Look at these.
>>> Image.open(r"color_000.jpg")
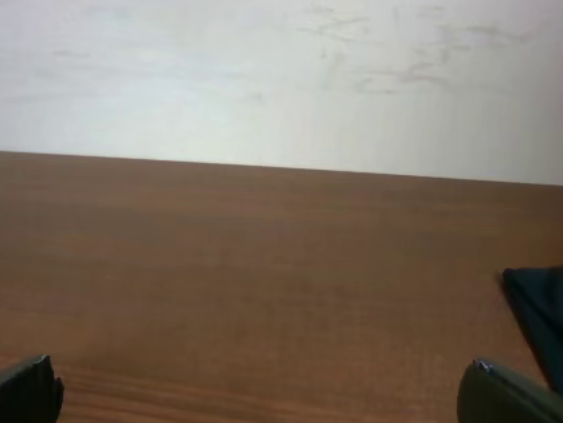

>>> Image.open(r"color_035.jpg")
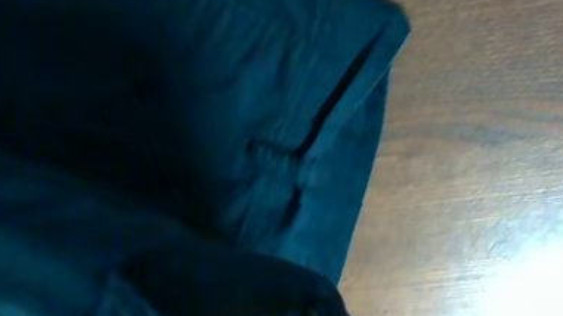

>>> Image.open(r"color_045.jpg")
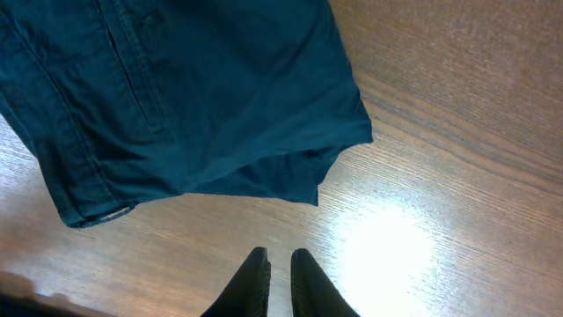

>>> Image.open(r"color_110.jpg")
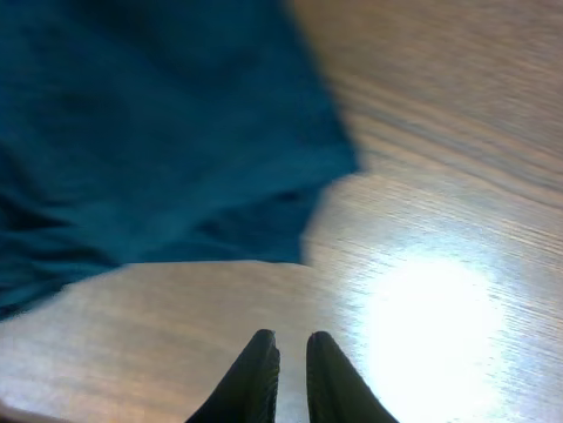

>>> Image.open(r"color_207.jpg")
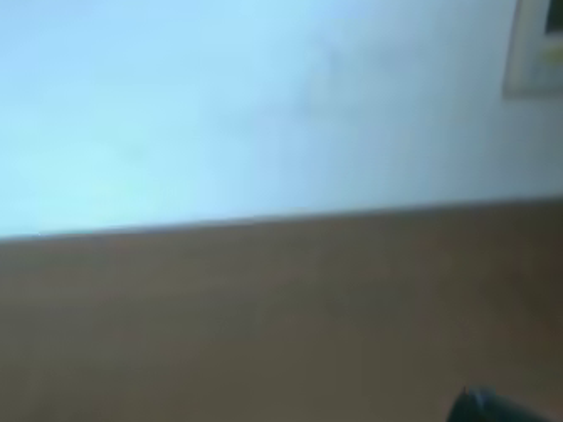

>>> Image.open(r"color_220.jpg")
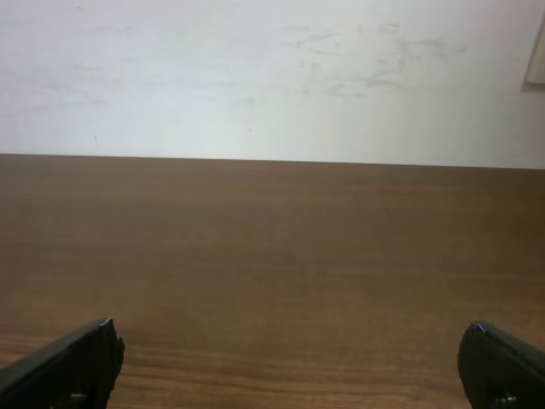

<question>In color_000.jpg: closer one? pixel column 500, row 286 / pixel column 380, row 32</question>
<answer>pixel column 500, row 286</answer>
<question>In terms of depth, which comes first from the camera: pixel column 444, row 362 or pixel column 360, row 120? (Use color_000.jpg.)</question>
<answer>pixel column 444, row 362</answer>
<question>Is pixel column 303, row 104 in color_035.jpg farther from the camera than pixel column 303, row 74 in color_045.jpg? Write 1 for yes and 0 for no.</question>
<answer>1</answer>
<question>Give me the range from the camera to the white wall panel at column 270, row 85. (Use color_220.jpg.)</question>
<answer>57.1 cm</answer>
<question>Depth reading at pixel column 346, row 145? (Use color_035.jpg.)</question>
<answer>25.6 cm</answer>
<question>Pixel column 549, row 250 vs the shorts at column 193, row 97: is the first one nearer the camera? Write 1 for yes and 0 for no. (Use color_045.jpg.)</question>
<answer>0</answer>
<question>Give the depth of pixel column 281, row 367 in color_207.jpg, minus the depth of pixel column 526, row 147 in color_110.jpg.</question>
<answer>21.6 cm</answer>
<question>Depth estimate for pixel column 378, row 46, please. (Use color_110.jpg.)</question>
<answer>20.7 cm</answer>
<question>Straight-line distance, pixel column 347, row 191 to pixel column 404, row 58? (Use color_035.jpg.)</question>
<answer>7.7 cm</answer>
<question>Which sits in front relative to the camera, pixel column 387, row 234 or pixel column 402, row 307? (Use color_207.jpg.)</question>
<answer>pixel column 402, row 307</answer>
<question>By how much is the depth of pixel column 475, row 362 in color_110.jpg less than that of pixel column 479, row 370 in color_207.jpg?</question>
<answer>15.4 cm</answer>
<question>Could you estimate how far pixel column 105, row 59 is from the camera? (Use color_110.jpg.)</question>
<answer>21.5 cm</answer>
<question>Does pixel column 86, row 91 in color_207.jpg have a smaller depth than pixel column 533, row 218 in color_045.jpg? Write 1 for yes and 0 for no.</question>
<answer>0</answer>
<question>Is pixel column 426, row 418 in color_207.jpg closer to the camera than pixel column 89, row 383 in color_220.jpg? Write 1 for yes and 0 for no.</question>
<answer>0</answer>
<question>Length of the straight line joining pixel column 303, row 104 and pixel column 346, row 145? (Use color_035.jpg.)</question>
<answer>3.2 cm</answer>
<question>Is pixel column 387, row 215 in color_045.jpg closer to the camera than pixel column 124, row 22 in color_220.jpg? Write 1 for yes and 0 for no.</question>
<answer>1</answer>
